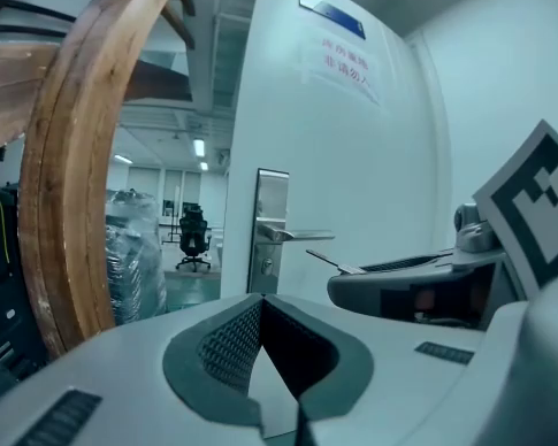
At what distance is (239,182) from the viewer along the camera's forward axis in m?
0.33

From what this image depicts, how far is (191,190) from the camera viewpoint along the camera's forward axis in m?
3.11

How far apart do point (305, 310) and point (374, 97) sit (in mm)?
636

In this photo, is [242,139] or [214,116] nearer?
[242,139]

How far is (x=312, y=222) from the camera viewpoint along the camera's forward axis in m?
0.40

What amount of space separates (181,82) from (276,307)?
1.83 m

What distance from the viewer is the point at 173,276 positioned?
218.0 cm

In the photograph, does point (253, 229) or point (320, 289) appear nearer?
point (253, 229)

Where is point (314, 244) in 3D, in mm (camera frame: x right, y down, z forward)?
(84, 50, 409)

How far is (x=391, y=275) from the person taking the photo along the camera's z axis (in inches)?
4.24

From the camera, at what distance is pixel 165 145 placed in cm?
276.9

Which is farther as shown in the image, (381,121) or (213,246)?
(213,246)

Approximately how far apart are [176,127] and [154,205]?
97.35 inches

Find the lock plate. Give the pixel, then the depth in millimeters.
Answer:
(268,228), 351 millimeters

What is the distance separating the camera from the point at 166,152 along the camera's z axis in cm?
281.6

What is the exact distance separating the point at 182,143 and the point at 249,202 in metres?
3.50

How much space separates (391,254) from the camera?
0.54 metres

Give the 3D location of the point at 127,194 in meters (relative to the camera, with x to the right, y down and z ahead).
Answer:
(-0.734, -0.129, 0.656)
